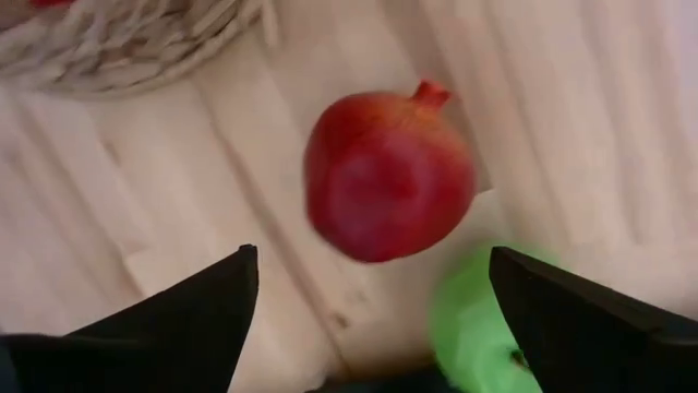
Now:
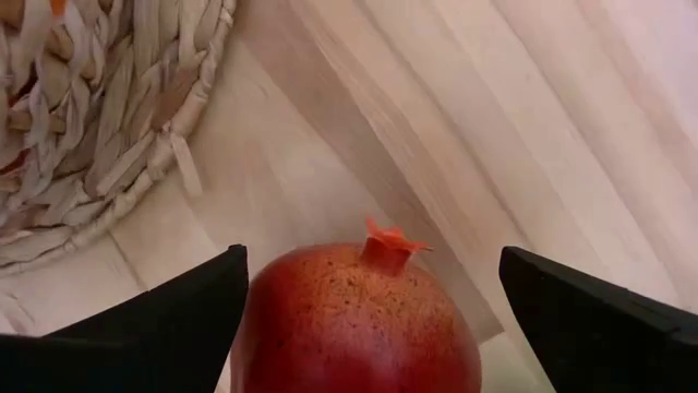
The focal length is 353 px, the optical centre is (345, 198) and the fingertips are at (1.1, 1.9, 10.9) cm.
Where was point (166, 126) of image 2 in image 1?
out of view
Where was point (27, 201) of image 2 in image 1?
[132, 33]
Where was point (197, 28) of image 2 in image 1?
out of view
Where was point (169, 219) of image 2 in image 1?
[245, 66]
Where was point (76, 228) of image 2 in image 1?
[167, 63]
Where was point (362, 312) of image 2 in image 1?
[413, 126]
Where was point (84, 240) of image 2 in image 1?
[173, 74]
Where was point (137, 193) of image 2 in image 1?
[225, 39]
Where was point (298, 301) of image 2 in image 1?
[371, 113]
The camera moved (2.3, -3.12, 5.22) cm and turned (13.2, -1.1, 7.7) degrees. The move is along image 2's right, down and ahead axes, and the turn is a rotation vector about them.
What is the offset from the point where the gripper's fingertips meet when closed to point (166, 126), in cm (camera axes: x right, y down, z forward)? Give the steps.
Same point in image 1: out of view, so can't triangulate
Depth ~ 15.4 cm
Right of the camera = (x - centre x) * depth / focal length = (166 - 345) * 15.4 / 353 = -7.8 cm
Down from the camera = (y - centre y) * depth / focal length = (126 - 198) * 15.4 / 353 = -3.1 cm
Offset = (right, down, depth) - fingertips = (-7.8, -3.1, 15.4) - (1.1, 1.9, 10.9) = (-8.9, -5.0, 4.5) cm
Between the fingers? no
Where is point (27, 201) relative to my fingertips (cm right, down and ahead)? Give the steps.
Same point in image 1: (132, 33)
Lens distortion: small
Without the rotation = (132, 33) rotated by (-13.2, 1.1, -7.7) degrees = (141, 151)
Shift in x = 141 - 27 = 114 px
Pixels from centre = 141 - 345 = -204 px
Depth = (focal length * move right - pixels from centre * move ahead) / shift = (353 * 2.3 - (-204) * 5.22) / 114 = (811.9 - (-1064.88)) / 114 = 1876.78 / 114 = 16.5 cm
Right of the camera ~ -15.1 cm
Down from the camera ~ 0.1 cm
Offset = (right, down, depth) - fingertips = (-15.1, 0.1, 16.5) - (1.1, 1.9, 10.9) = (-16.2, -1.8, 5.6) cm
Between the fingers? no
